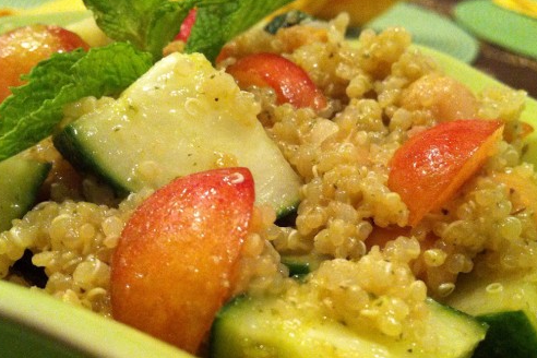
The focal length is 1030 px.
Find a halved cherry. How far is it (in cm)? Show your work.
Position in the image: (182, 254)
Endpoints: (143, 331), (226, 169)
Size in pixels = sqrt((226 - 143)^2 + (331 - 169)^2) = 182 px
True size: about 2.1 cm
Distance = focal length * true size / size in pixels = 1030 * 2.1 / 182 = 11.9 cm
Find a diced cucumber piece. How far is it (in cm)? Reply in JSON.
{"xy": [336, 353], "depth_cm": 11.3}
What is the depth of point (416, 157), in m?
0.139
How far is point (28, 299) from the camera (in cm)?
10.8
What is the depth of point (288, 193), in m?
0.142
